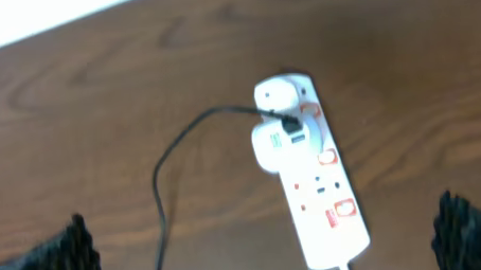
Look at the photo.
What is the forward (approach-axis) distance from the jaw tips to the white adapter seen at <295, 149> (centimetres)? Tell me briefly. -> 21.9 centimetres.
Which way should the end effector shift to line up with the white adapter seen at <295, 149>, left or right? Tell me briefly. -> Looks like right.
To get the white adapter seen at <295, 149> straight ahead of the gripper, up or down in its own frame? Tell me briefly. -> You'd move down.
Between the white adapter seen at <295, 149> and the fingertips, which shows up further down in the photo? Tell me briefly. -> The fingertips are further down in the photo.
